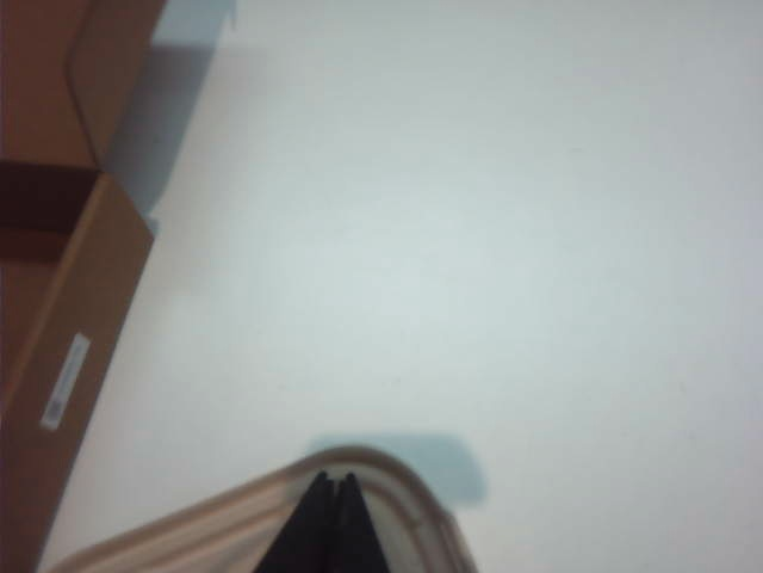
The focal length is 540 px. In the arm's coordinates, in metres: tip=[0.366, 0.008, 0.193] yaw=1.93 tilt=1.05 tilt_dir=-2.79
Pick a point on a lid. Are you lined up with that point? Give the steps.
Lid: at (227, 531)
Where the gripper would land, going straight down: (369, 551)
Error right in the image ≈ -0.064 m
Error up in the image ≈ 0.006 m
Image right, in the arm's axes = (cos(yaw), sin(yaw)) = (cos(1.93), sin(1.93)) = (-0.352, 0.936)
Image up, in the arm's axes = (-sin(yaw), cos(yaw)) = (-0.936, -0.352)
Move = error right * image right + error up * image up = -0.064 * (-0.352, 0.936) + 0.006 * (-0.936, -0.352) = (0.017, -0.062) m
Goal = tip + move = (0.366, 0.008) + (0.017, -0.062) = (0.383, -0.054) m
Distance to move = sqrt(0.017^2 + (-0.062)^2) = 0.064 m
Lined up (within 0.02 m)? 0.064 >= 0.02, so no
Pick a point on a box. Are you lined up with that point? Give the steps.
Box: at (75, 239)
Where the gripper would land, going straight down: (369, 551)
Error right in the image ≈ -0.139 m
Error up in the image ≈ 0.125 m
Image right, in the arm's axes = (cos(yaw), sin(yaw)) = (cos(1.93), sin(1.93)) = (-0.352, 0.936)
Image up, in the arm's axes = (-sin(yaw), cos(yaw)) = (-0.936, -0.352)
Move = error right * image right + error up * image up = -0.139 * (-0.352, 0.936) + 0.125 * (-0.936, -0.352) = (-0.068, -0.174) m
Goal = tip + move = (0.366, 0.008) + (-0.068, -0.174) = (0.298, -0.166) m
Distance to move = sqrt((-0.068)^2 + (-0.174)^2) = 0.187 m
Lined up (within 0.02 m)? 0.187 >= 0.02, so no
